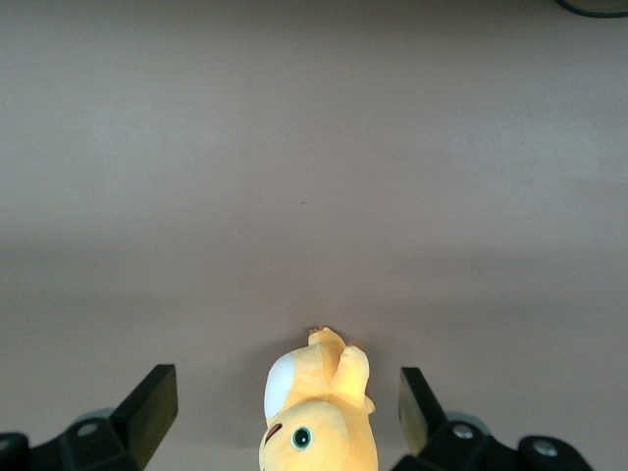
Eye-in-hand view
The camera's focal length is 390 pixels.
- depth from camera for pixel [282, 16]
Use centimeters. Leave out the unit.
= 50
- I want to know how far pixel [298, 231] is from the camera. Use centimeters. Leave out the unit.
= 53
- what is distance of pixel [181, 68] to the camera
Use centimeters. Leave out the unit.
= 51
- Between pixel [298, 231] and pixel [173, 163], how far is it, in centimeters? Leave out the unit.
= 19
